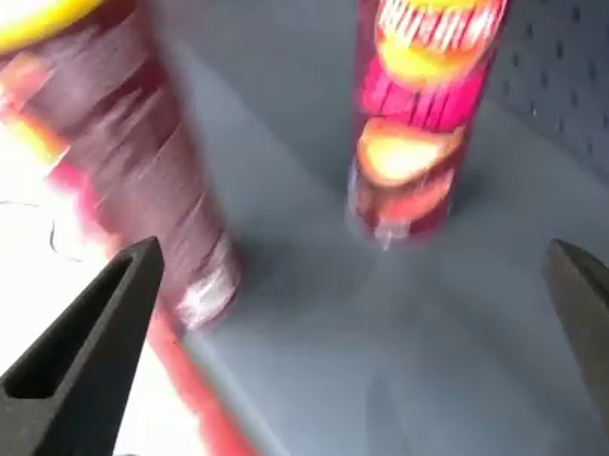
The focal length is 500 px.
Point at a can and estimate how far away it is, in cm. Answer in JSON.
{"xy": [64, 59], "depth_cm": 13.5}
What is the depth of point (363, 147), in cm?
26.7
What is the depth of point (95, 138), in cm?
16.0
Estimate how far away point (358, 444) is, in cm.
27.4
